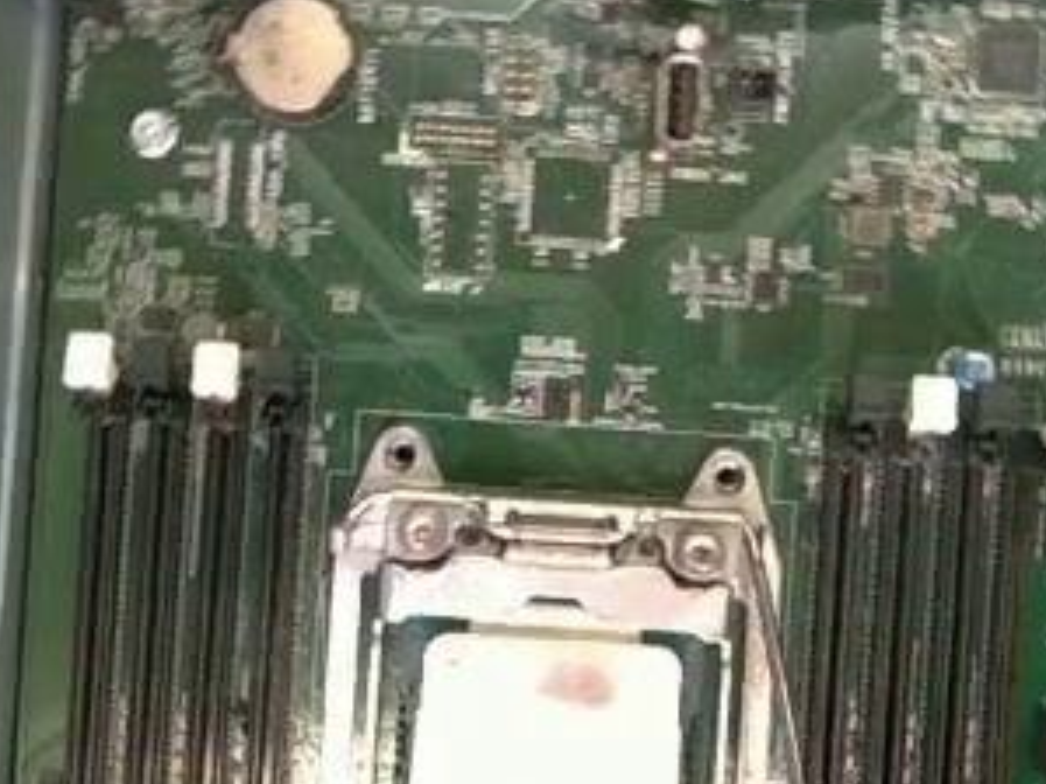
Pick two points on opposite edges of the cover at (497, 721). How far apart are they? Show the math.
Real size ≈ 8.0 cm
Endpoints: (325, 715), (800, 733)
Size in the image = √((800 - 325)² + (733 - 715)²) = 475 px
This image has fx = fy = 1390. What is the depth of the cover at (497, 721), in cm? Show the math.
Depth = focal length · real size / size in the image = 1390 · 8.0 / 475 = 23.4 cm
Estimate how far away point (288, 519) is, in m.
0.232
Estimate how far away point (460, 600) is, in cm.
22.8
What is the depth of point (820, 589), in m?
0.232
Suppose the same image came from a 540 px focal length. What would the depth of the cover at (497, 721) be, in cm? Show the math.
Depth = focal length · real size / size in the image = 540 · 8.0 / 475 = 9.1 cm
